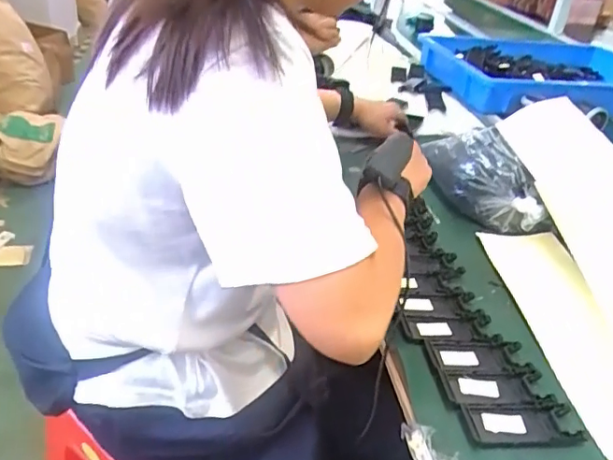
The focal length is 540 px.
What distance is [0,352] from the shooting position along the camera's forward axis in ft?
4.651

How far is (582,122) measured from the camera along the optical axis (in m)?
0.747

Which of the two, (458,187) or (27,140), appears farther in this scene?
(27,140)

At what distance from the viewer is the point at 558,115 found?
765 millimetres

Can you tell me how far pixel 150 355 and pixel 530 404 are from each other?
374 mm

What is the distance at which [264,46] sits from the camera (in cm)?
37.9

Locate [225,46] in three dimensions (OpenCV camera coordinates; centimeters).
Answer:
(-5.7, -13.1, 38.3)

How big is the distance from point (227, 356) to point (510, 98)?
34.42 inches

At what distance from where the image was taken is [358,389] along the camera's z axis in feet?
2.112

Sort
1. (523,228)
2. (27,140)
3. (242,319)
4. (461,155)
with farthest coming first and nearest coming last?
(27,140) → (461,155) → (523,228) → (242,319)

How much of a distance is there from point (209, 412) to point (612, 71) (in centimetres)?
144.6

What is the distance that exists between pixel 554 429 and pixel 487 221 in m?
0.344

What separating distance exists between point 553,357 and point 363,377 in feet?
0.731

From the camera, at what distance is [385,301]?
0.441 metres

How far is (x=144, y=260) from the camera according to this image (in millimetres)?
515

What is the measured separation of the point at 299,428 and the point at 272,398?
0.045 m

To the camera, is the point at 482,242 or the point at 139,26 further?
the point at 482,242

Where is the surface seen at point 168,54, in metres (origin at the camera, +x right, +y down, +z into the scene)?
(-0.098, -0.125, 0.384)

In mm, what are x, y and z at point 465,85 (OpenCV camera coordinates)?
(352, -319, 1191)

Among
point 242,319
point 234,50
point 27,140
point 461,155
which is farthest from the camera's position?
point 27,140

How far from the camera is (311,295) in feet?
1.379

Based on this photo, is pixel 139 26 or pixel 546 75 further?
pixel 546 75

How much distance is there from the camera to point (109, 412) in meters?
0.586
